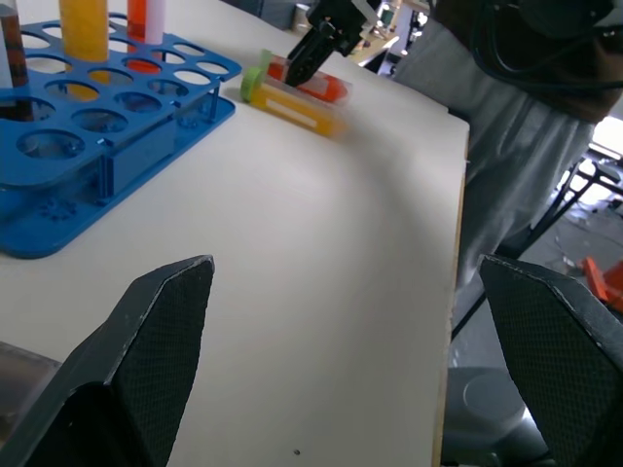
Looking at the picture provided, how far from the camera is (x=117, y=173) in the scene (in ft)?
0.73

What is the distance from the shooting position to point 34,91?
21.4cm

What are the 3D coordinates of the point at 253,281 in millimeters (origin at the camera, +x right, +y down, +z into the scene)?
(-33, 27, 221)

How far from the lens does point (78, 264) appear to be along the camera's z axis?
0.19 metres

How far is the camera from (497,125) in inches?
28.37

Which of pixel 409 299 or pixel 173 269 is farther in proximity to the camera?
pixel 409 299

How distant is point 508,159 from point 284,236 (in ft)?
2.16

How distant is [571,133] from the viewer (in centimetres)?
70.6

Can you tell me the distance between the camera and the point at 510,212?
79.9 cm

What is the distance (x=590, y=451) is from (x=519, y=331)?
24 millimetres

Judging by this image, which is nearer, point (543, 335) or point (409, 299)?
point (543, 335)

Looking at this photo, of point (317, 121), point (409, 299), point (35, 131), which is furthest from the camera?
point (317, 121)

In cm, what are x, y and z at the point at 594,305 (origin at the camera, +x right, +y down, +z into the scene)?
(5.0, 1.2, 6.7)

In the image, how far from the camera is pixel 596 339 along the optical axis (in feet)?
0.20

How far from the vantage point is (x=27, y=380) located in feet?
0.41

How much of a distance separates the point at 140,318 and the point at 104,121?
20.3 cm

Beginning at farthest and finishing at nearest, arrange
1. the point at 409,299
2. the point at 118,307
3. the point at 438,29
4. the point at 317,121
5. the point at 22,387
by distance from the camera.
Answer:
the point at 438,29 → the point at 317,121 → the point at 409,299 → the point at 22,387 → the point at 118,307

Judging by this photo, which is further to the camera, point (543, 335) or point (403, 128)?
point (403, 128)

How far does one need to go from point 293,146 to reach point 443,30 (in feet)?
1.59

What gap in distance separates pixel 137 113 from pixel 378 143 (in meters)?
0.27

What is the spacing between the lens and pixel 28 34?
0.27 meters

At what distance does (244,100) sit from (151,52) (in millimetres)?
106

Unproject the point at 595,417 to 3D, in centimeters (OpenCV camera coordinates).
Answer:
(4.6, 3.0, 6.2)
